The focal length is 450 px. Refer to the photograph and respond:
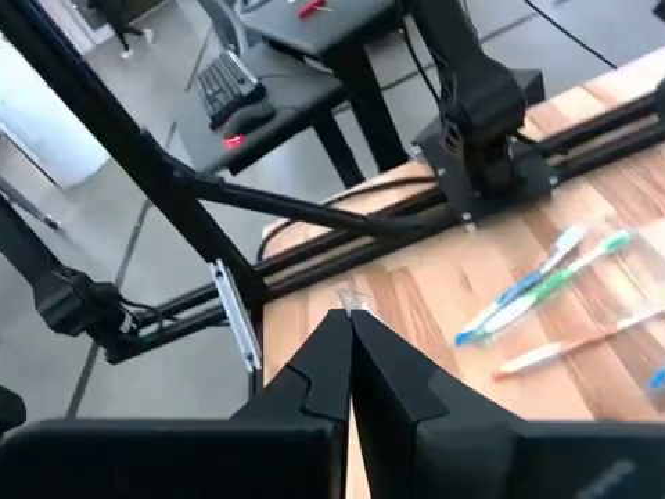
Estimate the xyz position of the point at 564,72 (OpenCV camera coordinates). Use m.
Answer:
(1.117, -0.854, 2.228)

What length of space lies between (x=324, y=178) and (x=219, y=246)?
6.042 ft

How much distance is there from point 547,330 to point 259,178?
7.800 feet

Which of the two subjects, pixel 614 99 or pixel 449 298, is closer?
pixel 449 298

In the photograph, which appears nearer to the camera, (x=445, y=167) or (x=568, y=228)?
(x=568, y=228)

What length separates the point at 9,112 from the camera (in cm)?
345.7

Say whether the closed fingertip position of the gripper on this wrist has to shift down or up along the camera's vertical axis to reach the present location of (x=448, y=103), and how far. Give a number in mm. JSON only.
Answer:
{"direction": "up", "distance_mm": 181}

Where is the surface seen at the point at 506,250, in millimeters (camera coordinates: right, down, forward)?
(202, 1, 537)

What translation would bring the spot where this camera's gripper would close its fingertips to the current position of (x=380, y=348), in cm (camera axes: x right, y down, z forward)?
(0.5, -0.1, -2.6)

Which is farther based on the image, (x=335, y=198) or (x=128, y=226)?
(x=128, y=226)

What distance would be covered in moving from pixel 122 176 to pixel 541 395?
3.910 m

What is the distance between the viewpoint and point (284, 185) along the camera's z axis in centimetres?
250.4

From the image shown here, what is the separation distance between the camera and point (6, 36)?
379 mm

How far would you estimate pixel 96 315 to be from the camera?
0.634 meters

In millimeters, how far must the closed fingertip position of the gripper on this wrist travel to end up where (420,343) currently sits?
410

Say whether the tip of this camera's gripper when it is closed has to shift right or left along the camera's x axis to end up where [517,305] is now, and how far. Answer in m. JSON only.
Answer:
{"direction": "right", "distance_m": 0.188}

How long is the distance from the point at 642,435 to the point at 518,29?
3.154 metres

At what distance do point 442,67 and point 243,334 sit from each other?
397 mm

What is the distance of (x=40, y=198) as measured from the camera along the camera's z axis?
424.1cm

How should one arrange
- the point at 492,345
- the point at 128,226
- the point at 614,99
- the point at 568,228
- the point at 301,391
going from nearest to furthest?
the point at 301,391, the point at 492,345, the point at 568,228, the point at 614,99, the point at 128,226

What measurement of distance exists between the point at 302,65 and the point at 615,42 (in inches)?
75.79

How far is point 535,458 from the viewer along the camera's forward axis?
3.6 cm

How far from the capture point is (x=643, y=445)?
36 mm

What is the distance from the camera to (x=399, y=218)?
0.597 m

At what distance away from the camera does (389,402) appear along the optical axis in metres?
0.069

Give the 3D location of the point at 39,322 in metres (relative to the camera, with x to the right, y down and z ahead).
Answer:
(-1.807, 0.448, 2.649)

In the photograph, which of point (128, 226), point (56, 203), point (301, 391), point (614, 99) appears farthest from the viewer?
point (56, 203)
